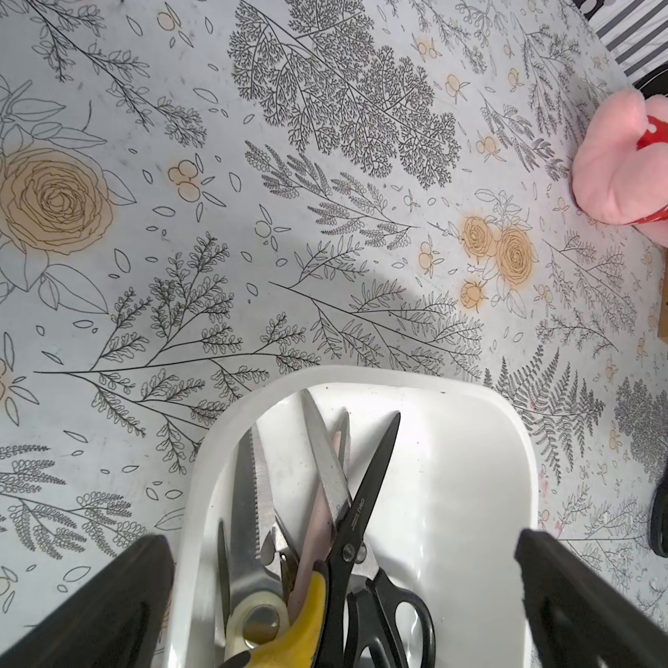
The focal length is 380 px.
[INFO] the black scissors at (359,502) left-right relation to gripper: right
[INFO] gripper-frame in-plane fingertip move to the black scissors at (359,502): right: 1.1 centimeters, down: 6.7 centimeters
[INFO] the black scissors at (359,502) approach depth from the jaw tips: 7.1 centimeters
